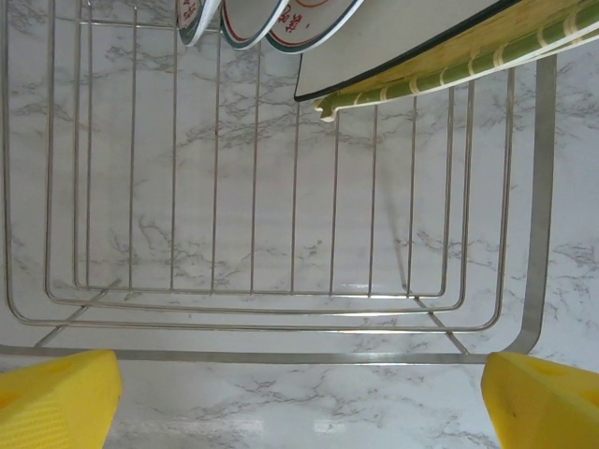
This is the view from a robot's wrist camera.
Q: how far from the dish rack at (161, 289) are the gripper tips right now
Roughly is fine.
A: 232 millimeters.
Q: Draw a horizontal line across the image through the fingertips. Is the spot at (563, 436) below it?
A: Yes.
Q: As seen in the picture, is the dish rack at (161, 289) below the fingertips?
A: No.
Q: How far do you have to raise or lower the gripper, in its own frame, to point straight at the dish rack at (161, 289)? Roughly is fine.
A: 97 millimeters down.
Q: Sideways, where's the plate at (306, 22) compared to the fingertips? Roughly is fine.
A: 2 millimeters right.
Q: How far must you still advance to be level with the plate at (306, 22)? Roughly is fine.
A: 195 millimeters.
